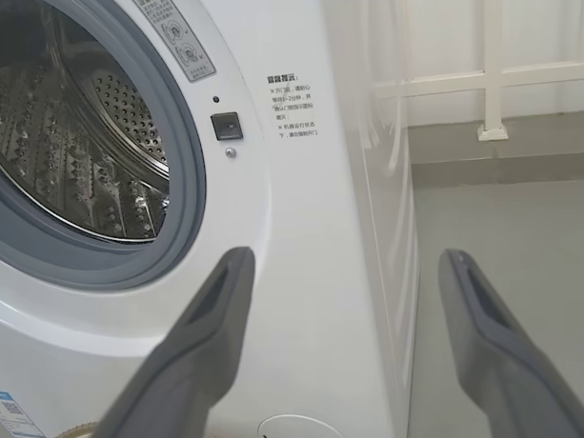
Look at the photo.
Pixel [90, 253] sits 528 mm from the camera.
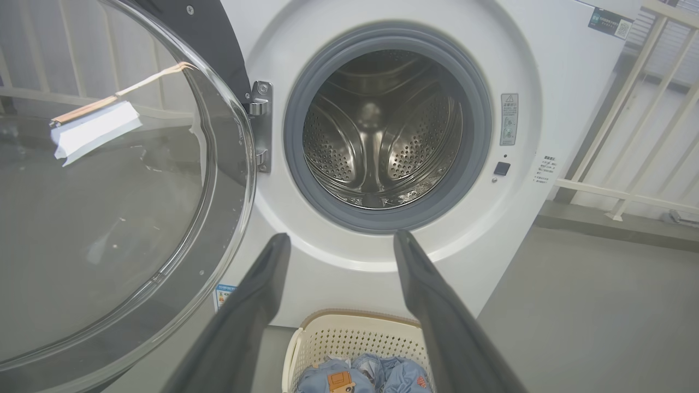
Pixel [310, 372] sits 452 mm from the camera.
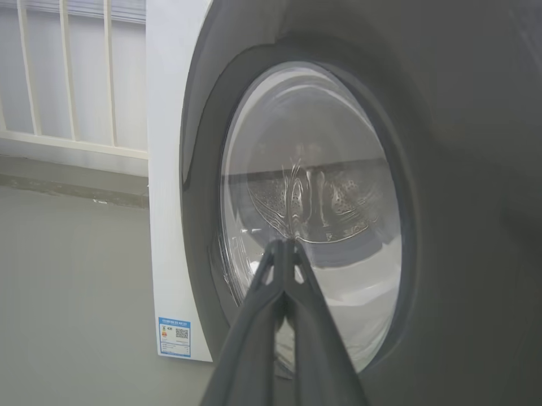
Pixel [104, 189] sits 1232 mm from the camera.
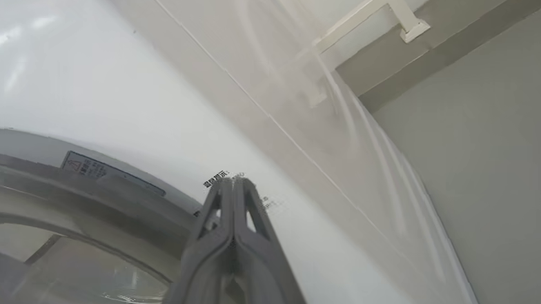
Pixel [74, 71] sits 163 mm from the camera.
